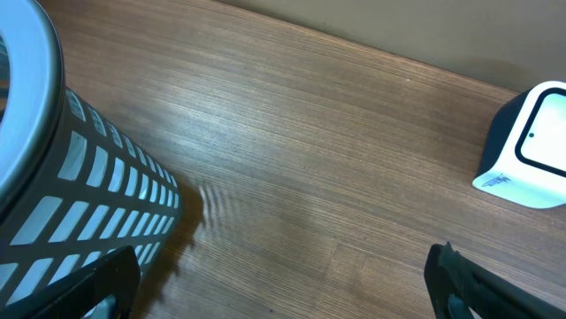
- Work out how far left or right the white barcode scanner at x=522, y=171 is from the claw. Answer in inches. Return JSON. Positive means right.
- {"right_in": 10.2}
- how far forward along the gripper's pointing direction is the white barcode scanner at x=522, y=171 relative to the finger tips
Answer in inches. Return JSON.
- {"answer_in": 7.9}
